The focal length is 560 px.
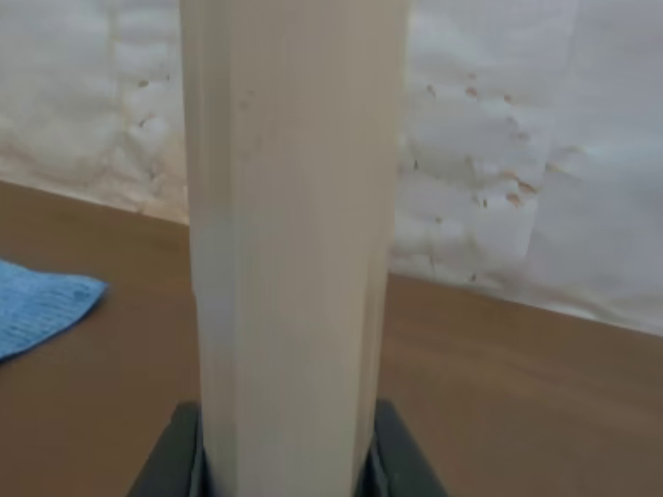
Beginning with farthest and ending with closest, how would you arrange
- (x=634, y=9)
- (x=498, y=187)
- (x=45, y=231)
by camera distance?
(x=45, y=231), (x=498, y=187), (x=634, y=9)

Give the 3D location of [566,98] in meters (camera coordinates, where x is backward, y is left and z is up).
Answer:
(-0.470, -0.190, 0.123)

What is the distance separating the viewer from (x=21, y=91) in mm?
698

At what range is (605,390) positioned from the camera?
0.417m

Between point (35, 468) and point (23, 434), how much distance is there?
3.1 centimetres

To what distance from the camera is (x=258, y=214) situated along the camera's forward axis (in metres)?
0.060

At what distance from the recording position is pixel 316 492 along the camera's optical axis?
0.073 meters

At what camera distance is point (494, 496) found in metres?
0.318

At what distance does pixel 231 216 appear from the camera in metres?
0.060

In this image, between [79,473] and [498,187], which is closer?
[79,473]

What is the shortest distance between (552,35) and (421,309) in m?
0.250

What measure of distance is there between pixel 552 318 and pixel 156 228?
0.421 m

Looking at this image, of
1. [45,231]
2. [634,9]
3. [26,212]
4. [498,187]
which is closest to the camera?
[634,9]

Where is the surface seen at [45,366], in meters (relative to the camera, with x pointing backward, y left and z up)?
(-0.384, 0.204, -0.084)

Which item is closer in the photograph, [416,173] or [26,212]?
[416,173]

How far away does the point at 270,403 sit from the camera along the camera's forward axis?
67mm

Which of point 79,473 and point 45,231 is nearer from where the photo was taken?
point 79,473

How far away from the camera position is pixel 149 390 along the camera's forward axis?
371 millimetres

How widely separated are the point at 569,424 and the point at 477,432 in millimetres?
64

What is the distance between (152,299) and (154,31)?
12.16 inches

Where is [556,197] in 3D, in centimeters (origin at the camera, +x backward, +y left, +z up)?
(-49.4, -19.0, 4.4)

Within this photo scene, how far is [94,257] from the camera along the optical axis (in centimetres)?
55.2

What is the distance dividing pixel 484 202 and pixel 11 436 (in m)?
0.413
